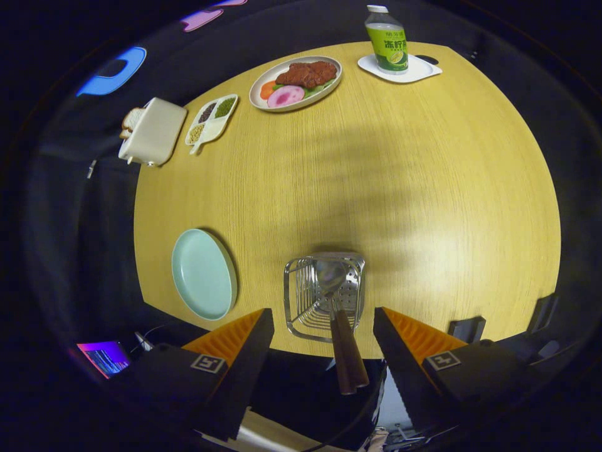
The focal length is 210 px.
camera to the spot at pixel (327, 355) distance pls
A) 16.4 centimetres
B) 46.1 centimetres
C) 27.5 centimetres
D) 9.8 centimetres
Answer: C) 27.5 centimetres
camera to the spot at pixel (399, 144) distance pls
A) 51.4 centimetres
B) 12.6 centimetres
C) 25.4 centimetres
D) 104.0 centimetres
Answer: C) 25.4 centimetres
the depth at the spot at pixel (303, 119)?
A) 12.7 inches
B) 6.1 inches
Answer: A) 12.7 inches
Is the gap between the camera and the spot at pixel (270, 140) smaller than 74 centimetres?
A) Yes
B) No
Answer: A) Yes
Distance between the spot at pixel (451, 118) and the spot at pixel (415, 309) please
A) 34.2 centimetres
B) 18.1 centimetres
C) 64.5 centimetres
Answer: A) 34.2 centimetres
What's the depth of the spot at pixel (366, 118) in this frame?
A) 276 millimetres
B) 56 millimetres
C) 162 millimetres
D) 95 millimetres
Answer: A) 276 millimetres
